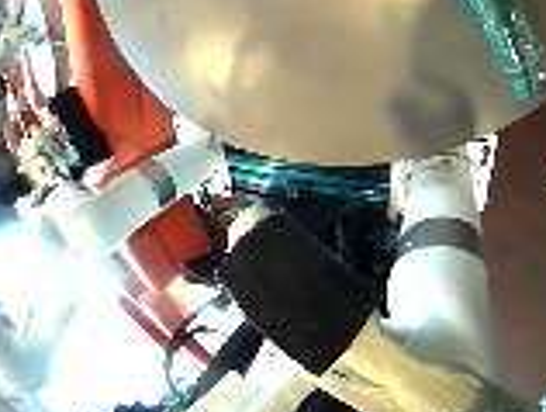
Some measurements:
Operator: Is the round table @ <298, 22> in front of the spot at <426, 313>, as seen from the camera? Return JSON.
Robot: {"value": false}
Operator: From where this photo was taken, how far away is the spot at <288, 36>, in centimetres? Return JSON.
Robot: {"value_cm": 24.9}
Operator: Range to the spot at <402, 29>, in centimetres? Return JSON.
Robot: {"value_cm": 19.3}
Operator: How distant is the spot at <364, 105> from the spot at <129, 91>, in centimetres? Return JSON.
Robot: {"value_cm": 107.3}
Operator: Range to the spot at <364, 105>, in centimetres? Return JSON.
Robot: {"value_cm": 26.1}
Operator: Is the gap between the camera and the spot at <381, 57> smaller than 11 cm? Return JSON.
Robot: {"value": false}
